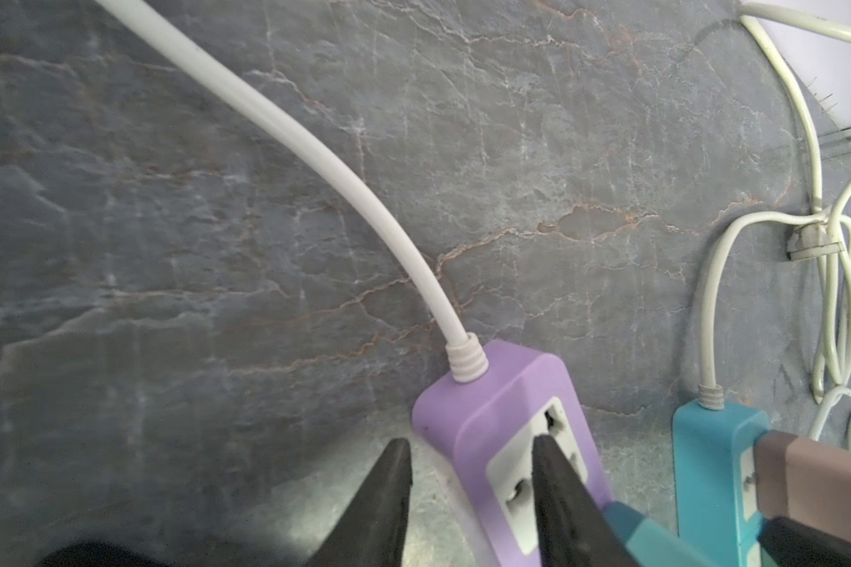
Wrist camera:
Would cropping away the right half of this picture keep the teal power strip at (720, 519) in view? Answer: No
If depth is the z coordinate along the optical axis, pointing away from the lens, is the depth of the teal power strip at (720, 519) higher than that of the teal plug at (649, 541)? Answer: Yes
